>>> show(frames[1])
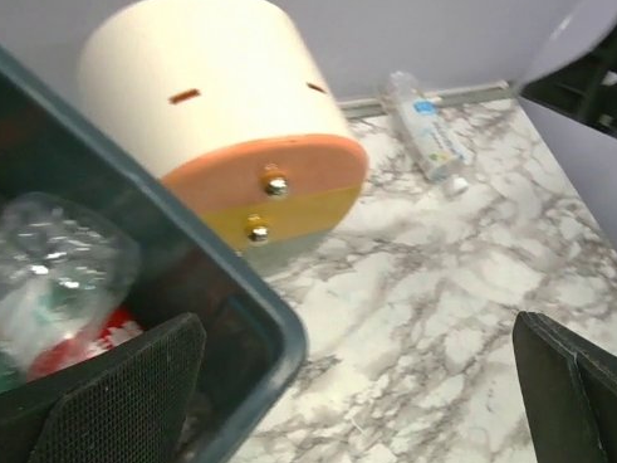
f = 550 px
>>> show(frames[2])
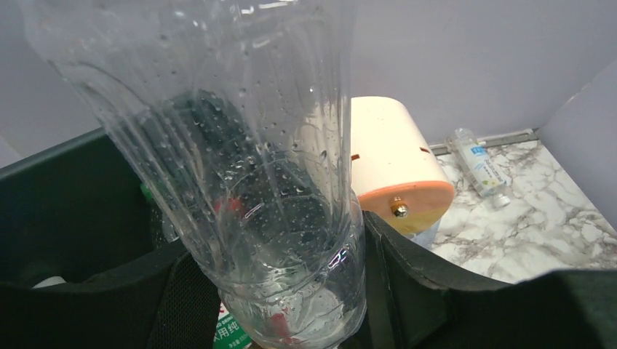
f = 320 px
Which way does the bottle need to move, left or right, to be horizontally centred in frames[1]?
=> left
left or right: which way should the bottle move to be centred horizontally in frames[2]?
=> left
